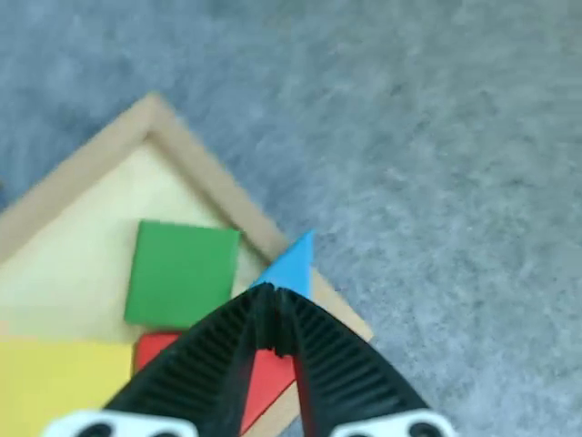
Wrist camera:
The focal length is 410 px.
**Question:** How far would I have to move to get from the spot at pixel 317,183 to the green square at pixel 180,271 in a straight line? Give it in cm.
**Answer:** 6.2

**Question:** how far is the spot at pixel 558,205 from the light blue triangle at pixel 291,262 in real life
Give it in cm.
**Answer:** 12.3

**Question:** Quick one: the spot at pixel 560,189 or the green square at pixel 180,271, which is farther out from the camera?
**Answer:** spot at pixel 560,189

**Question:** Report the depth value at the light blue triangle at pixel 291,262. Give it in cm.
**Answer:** 14.0

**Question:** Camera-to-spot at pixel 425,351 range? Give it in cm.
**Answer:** 16.3

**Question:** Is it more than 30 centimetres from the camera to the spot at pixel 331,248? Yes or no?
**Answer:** No

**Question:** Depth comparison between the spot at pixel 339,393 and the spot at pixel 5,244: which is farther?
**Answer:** spot at pixel 5,244

